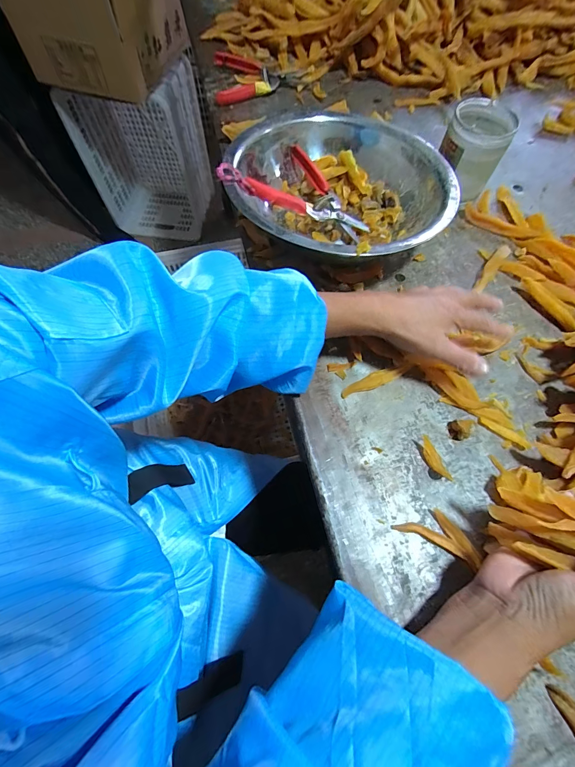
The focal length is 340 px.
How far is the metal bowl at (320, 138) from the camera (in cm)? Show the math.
Endpoints: (223, 160), (459, 186)
Actual span: about 30.4 cm
Apparent span = sqrt((459 - 223)^2 + (186 - 160)^2) = 237 px
Depth = focal length * actual span / apparent span = 340 * 30.4 / 237 = 43.6 cm
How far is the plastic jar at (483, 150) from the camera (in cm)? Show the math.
Endpoints: (513, 111), (461, 201)
Actual span: about 14.6 cm
Apparent span = sqrt((513 - 461)^2 + (201 - 111)^2) = 104 px
Depth = focal length * actual span / apparent span = 340 * 14.6 / 104 = 47.7 cm
